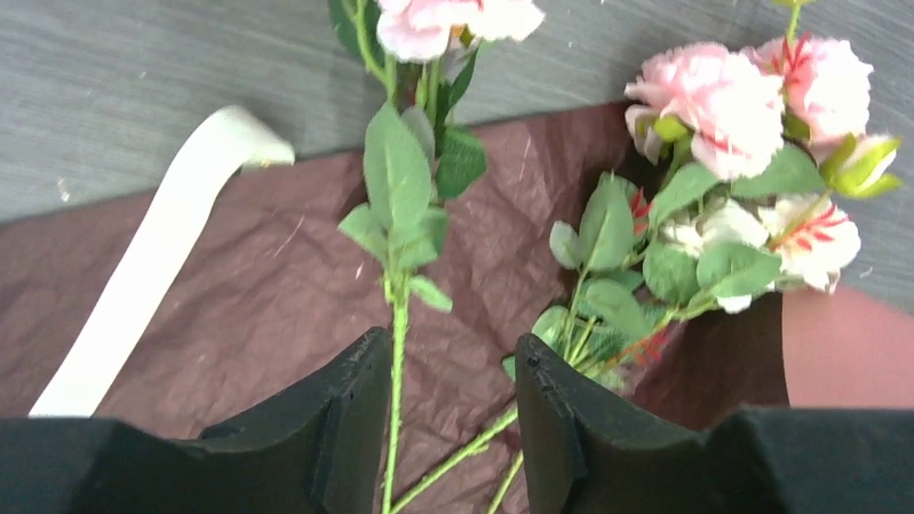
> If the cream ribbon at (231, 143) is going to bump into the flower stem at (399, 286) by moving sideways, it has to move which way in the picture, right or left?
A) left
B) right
B)
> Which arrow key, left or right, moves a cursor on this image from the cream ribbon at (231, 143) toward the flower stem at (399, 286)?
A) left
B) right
B)
